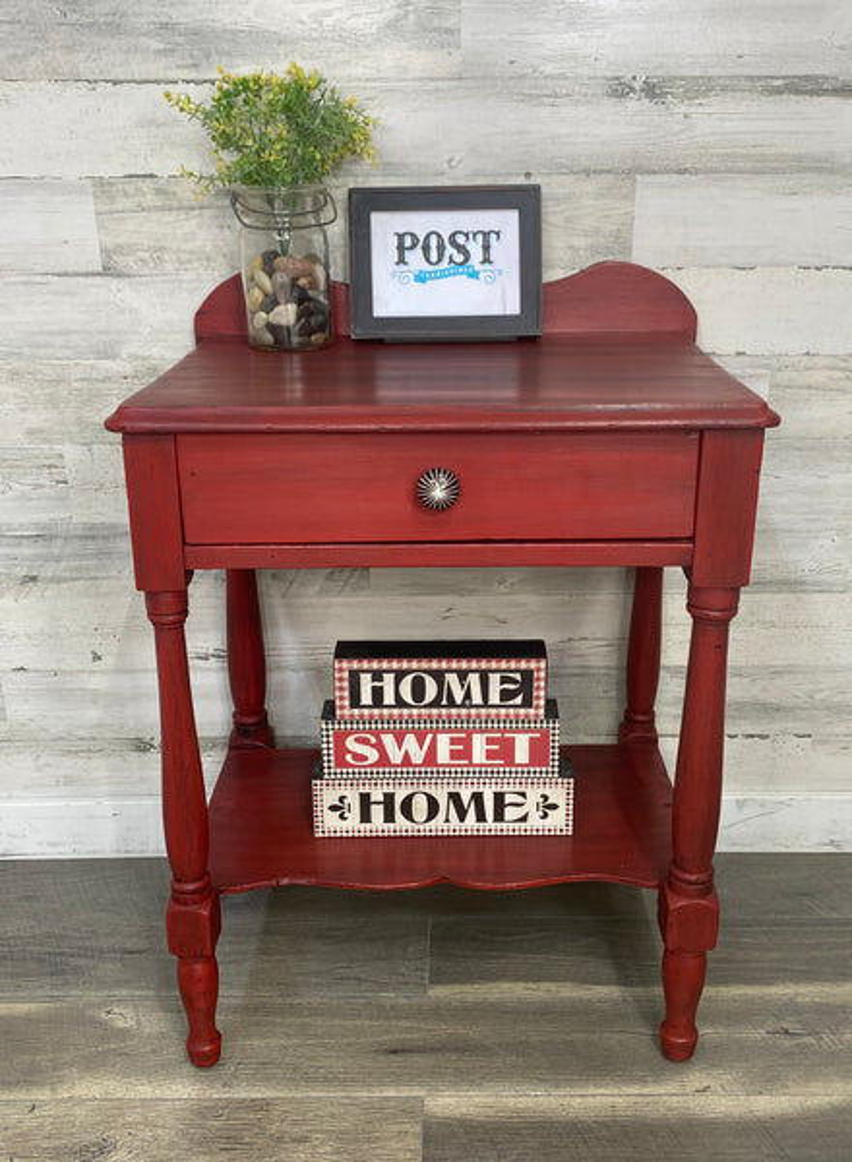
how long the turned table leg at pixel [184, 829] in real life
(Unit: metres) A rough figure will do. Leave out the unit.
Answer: 0.5
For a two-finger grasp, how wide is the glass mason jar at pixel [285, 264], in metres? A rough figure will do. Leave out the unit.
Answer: 0.1
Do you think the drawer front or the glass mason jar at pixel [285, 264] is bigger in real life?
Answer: drawer front
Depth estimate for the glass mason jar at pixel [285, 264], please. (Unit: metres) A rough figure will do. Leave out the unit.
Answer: 1.9
